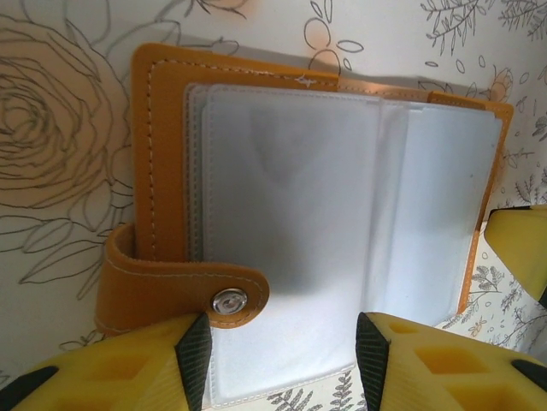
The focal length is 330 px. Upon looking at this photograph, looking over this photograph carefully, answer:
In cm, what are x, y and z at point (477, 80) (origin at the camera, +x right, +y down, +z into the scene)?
(8.8, -5.5, 14.5)

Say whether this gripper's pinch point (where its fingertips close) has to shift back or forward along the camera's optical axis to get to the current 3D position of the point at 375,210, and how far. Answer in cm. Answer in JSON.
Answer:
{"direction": "forward", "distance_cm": 2.1}

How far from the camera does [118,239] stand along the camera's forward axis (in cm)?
7.9

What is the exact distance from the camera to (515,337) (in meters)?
0.233

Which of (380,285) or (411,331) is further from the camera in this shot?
(380,285)

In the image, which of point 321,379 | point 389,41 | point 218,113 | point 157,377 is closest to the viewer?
point 157,377

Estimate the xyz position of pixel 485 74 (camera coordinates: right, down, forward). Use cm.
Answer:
(9.3, -5.8, 14.7)

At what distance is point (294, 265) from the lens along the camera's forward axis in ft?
0.334

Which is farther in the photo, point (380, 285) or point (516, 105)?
point (516, 105)

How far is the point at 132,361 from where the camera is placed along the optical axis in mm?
71

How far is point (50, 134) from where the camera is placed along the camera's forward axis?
0.072 meters

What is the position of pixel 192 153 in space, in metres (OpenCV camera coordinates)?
(-0.021, -0.013, 0.082)

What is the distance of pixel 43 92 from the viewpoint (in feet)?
0.227

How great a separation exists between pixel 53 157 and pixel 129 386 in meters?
0.051

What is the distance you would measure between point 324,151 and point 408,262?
0.065m

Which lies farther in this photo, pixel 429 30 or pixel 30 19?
pixel 429 30

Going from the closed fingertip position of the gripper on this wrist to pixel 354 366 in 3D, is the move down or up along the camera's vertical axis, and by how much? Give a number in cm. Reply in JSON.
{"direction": "down", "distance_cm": 3.0}

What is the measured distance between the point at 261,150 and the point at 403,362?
0.191 ft

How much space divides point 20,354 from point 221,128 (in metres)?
0.072

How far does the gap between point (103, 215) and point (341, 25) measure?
0.088 metres

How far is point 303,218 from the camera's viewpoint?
0.327ft

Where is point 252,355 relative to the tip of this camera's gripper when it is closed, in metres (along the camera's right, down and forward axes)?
(-0.009, 0.012, 0.010)

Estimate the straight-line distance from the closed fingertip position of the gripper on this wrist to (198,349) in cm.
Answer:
2.4

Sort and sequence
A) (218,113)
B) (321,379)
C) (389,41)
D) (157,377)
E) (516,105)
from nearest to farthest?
1. (157,377)
2. (218,113)
3. (389,41)
4. (321,379)
5. (516,105)

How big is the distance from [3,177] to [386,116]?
103 millimetres

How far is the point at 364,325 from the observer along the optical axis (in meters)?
0.086

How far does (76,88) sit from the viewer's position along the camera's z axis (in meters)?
0.072
